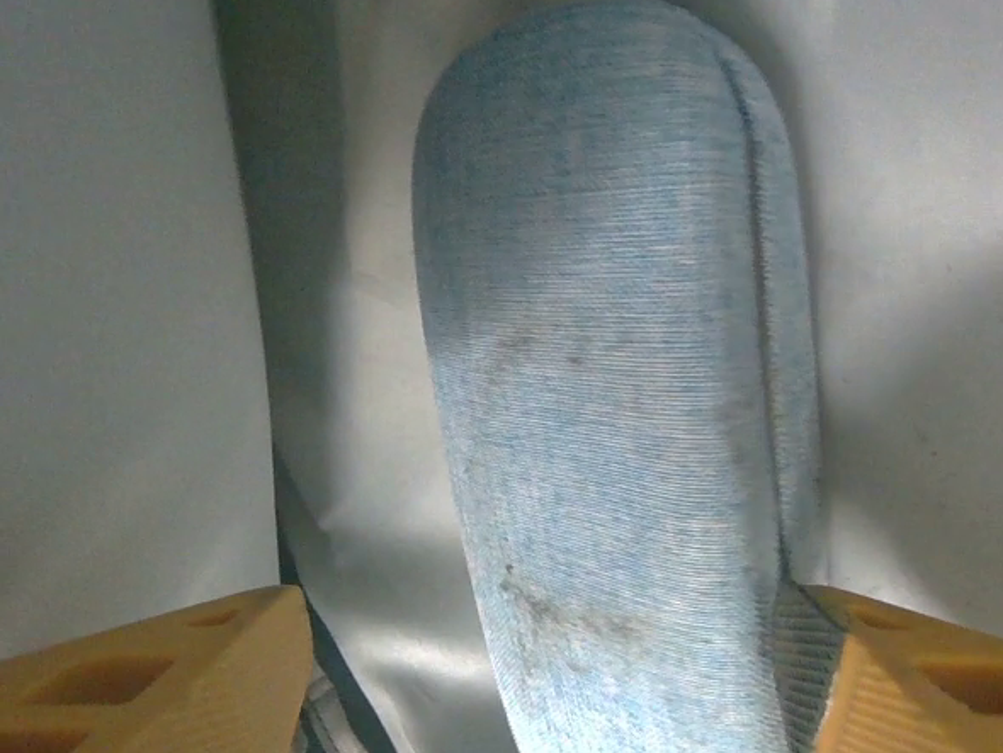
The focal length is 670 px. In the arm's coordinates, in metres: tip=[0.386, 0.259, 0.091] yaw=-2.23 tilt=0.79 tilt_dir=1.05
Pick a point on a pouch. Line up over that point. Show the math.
Pouch: at (612, 396)
Where the gripper would land: (602, 568)
Error right in the picture ≈ -0.005 m
Error up in the picture ≈ 0.025 m
Picture right, in the arm's axes = (cos(yaw), sin(yaw)) = (cos(-2.23), sin(-2.23)) = (-0.612, -0.790)
Picture up, in the arm's axes = (-sin(yaw), cos(yaw)) = (0.790, -0.612)
Move = error right * picture right + error up * picture up = -0.005 * (-0.612, -0.790) + 0.025 * (0.790, -0.612) = (0.023, -0.011) m
New position = tip + move = (0.386, 0.259) + (0.023, -0.011) = (0.409, 0.248) m
Length of the move = sqrt(0.023^2 + (-0.011)^2) = 0.025 m
Lined up already (within 0.02 m)? 0.025 >= 0.02, so no
